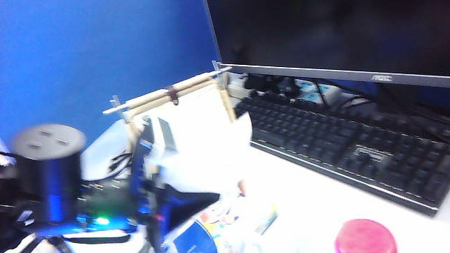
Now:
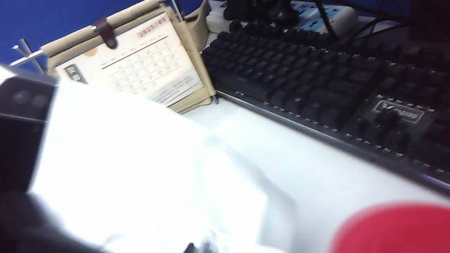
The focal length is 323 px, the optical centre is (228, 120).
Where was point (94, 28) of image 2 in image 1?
[166, 91]
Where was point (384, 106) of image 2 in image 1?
[361, 151]
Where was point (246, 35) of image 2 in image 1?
[263, 101]
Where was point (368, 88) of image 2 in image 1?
[351, 139]
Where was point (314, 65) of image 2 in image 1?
[315, 124]
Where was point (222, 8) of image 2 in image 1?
[241, 80]
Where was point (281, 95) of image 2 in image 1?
[293, 142]
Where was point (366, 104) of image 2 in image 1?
[350, 149]
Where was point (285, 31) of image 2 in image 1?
[292, 100]
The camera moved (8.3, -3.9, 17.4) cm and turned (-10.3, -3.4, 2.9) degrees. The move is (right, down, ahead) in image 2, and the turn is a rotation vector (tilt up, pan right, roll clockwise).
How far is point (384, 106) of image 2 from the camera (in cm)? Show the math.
Same point in image 1: (361, 151)
Lens distortion: small
Without the rotation = (361, 151) rotated by (10.3, 3.4, -2.9) degrees = (384, 85)
Shift in y = 85 - 106 = -21 px
Pixels from centre = 85 - 120 = -35 px
Depth = (focal length * move down - pixels from centre * move ahead) / shift = (323 * (-3.9) - (-35) * 17.4) / (-21) = (-1259.7 - (-609)) / (-21) = -650.7 / (-21) = 31.0 cm
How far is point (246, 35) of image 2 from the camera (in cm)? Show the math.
Same point in image 1: (263, 101)
Lens distortion: small
Without the rotation = (263, 101) rotated by (10.3, 3.4, -2.9) degrees = (281, 39)
Shift in x = 281 - 246 = 35 px
Pixels from centre = 281 - 228 = 53 px
Depth = (focal length * move right - pixels from centre * move ahead) / shift = (323 * 8.3 - 53 * 17.4) / 35 = (2680.9 - 922.2) / 35 = 1758.7 / 35 = 50.2 cm
